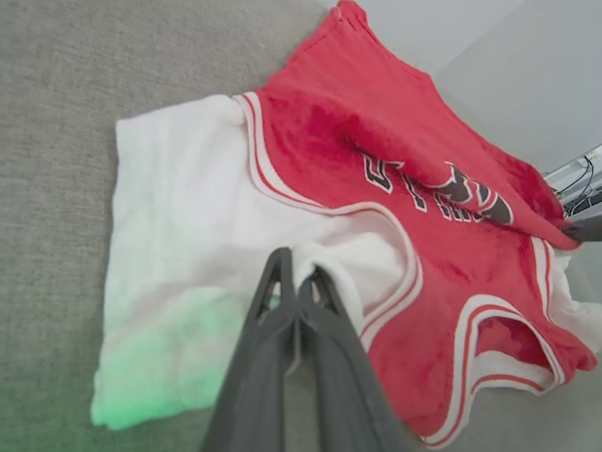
[request] farther from camera: pixel (517, 234) or pixel (157, 289)?
Options: pixel (517, 234) | pixel (157, 289)
[reply] pixel (517, 234)
[request] camera distance: pixel (85, 355) less than pixel (528, 354)?
Options: No | Yes
[reply] Yes
[request] What's the depth to pixel (244, 126)?
Options: 83mm | 41mm | 340mm | 168mm
[reply] 168mm
[request] Determine the distance from pixel (85, 355) to pixel (517, 234).
Options: 339mm | 195mm
[reply] 339mm
